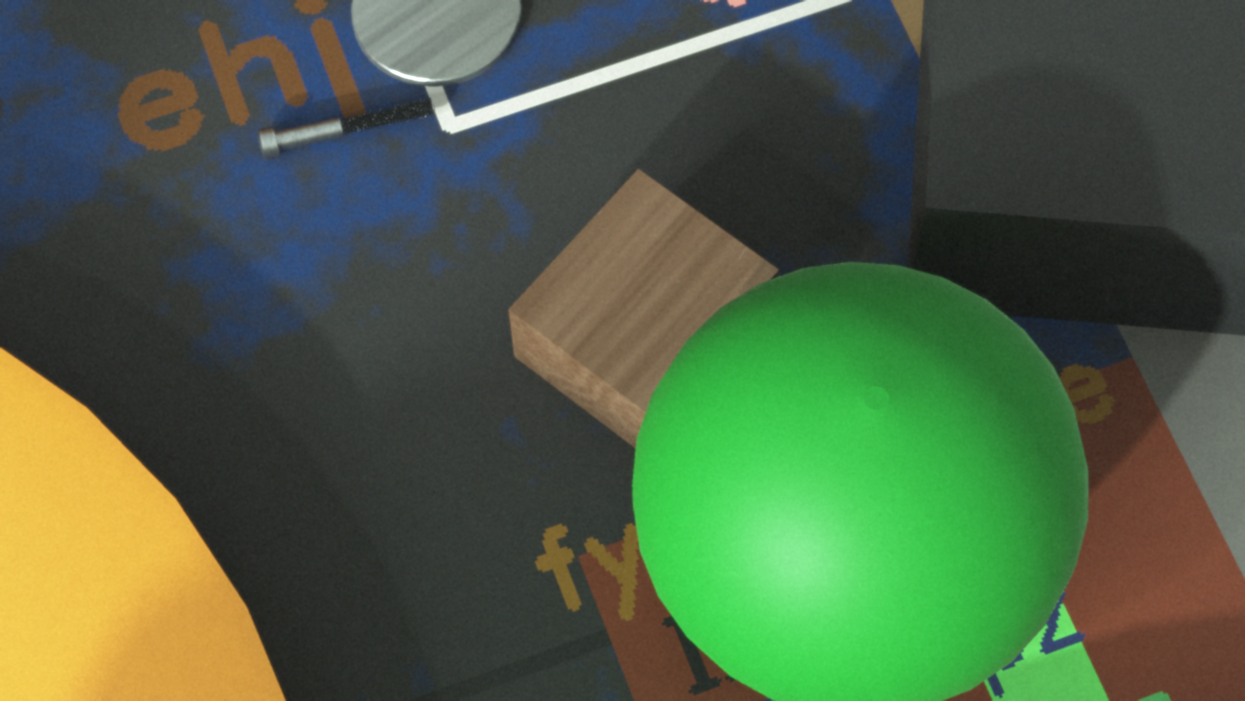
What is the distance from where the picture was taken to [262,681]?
321mm

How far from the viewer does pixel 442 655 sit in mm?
340

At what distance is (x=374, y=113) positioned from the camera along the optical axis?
1.215 ft

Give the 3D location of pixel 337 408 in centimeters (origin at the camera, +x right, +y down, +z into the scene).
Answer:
(-4.0, 0.8, 35.5)

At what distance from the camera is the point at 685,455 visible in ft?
0.989

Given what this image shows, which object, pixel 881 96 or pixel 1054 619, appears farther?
pixel 881 96

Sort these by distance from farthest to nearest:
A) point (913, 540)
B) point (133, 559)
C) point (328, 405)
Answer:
point (328, 405) > point (133, 559) > point (913, 540)

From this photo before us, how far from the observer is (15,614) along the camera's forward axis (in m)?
0.331

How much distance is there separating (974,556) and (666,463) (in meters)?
0.038

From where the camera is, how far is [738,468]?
29.5 cm

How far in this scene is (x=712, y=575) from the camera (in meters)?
0.299

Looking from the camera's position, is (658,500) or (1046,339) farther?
(1046,339)

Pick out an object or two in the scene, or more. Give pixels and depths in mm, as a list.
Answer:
- bolt [337, 128]: 369 mm

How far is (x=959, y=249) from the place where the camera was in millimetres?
342

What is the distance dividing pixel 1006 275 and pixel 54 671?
13.7cm

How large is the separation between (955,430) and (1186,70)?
0.077 meters

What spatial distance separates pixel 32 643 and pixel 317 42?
102 mm

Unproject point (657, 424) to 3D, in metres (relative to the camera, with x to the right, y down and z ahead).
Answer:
(0.004, 0.009, 0.309)
